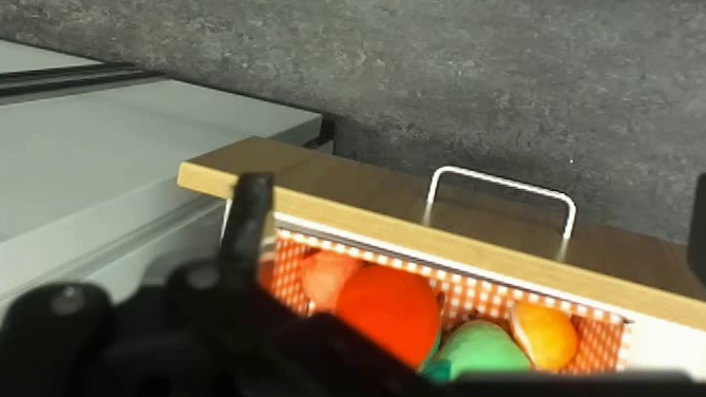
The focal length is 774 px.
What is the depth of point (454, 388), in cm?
9.2
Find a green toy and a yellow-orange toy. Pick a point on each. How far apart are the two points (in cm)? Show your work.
Green toy: at (481, 351), depth ≈ 57.3 cm
Yellow-orange toy: at (546, 335), depth ≈ 56.7 cm
Gap across the image ≈ 4.8 cm
Depth gap = 57.3 - 56.7 = 0.6 cm
Total distance = √(gap across the image² + depth gap²) = √(4.8² + 0.6²) = 4.8 cm
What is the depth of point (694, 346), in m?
0.601
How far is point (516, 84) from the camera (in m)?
1.336
